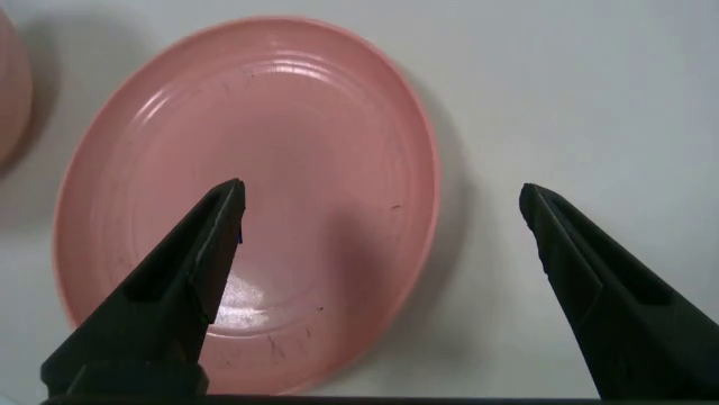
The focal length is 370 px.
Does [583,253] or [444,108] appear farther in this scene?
[444,108]

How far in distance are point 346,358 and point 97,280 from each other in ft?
0.459

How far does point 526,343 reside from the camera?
6.08 inches

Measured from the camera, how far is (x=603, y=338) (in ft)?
0.267

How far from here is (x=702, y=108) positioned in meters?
0.175

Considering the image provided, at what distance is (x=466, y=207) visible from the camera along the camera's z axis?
17.7cm

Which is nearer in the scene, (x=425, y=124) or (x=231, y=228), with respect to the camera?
(x=231, y=228)

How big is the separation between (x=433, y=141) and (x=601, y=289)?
0.328 ft

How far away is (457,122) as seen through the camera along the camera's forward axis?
0.192 meters

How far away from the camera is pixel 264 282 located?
180mm

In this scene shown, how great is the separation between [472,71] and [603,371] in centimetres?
16.2

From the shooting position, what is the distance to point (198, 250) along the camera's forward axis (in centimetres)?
8.8

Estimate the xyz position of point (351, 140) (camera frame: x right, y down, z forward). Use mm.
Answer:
(-4, -32, 197)

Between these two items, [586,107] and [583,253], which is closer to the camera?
[583,253]

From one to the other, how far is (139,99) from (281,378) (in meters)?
0.172

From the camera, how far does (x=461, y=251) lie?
17.1 centimetres

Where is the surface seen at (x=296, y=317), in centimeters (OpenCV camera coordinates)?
(-2.9, 5.5, 17.2)

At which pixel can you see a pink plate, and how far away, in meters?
[253, 192], 0.197 meters
